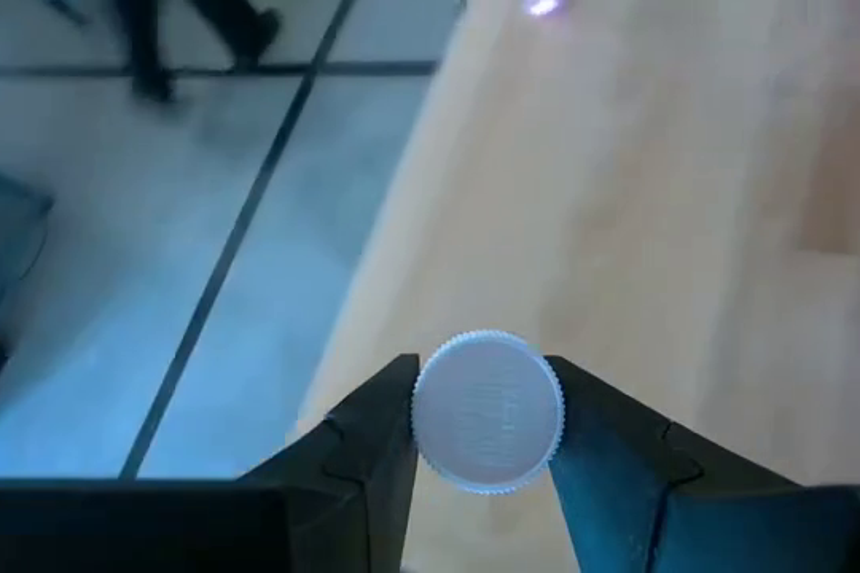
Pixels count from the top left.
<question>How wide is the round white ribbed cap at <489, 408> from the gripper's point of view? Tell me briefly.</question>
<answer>Measured across, the round white ribbed cap at <489, 408> comes to 2.5 cm.</answer>
